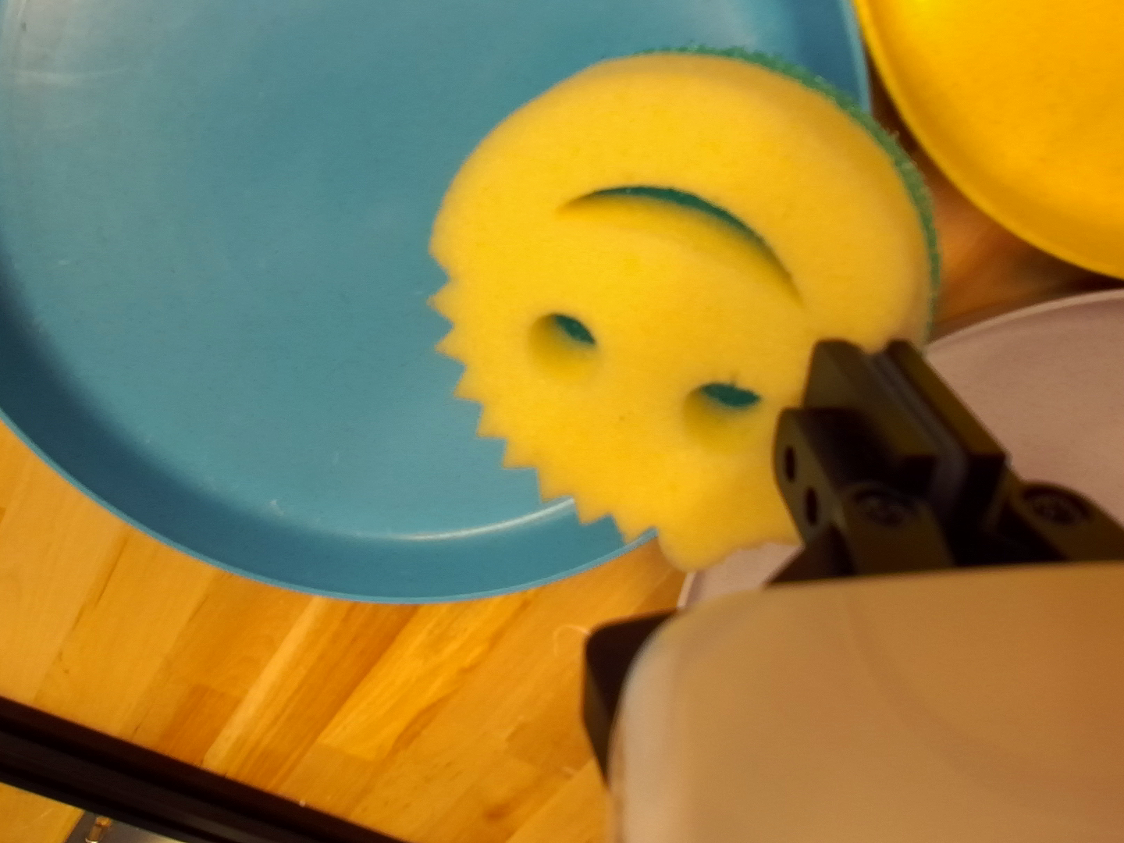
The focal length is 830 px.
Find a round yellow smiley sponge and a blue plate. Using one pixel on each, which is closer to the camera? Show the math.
Round yellow smiley sponge: pixel (651, 292), depth ≈ 15.5 cm
Blue plate: pixel (168, 304), depth ≈ 24.5 cm
Depths: 15.5 < 24.5
Closer: round yellow smiley sponge
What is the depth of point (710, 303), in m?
0.152
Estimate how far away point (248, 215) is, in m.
0.233
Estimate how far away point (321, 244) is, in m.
0.238
